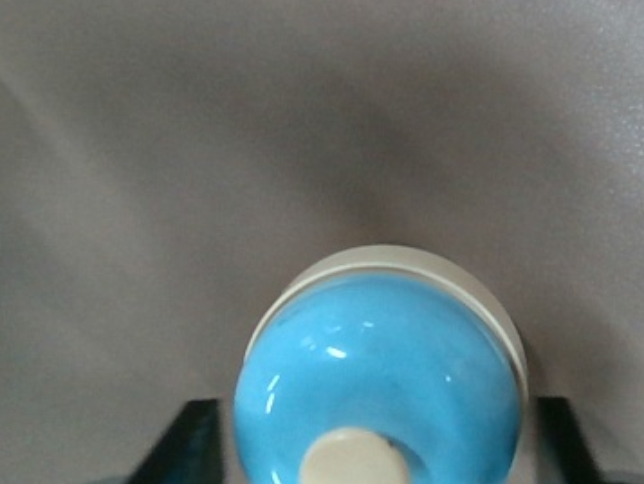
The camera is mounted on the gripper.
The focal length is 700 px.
(1) Compute the depth of the surface at (x=31, y=138) in camera coordinates. Roughly is fine.
Solution: 171 millimeters
(2) Checking: how far is the surface at (x=498, y=244) from my camera right now? Roughly is fine.
Solution: 150 millimeters
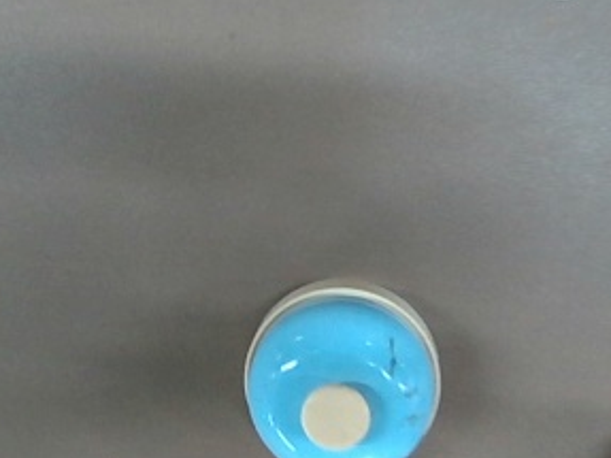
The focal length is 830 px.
(3) Compute the depth of the surface at (x=3, y=30) in camera coordinates. Roughly is fine.
Solution: 279 millimeters
(4) Checking: how far is the surface at (x=101, y=92) from my camera right now? Roughly is fine.
Solution: 278 millimeters
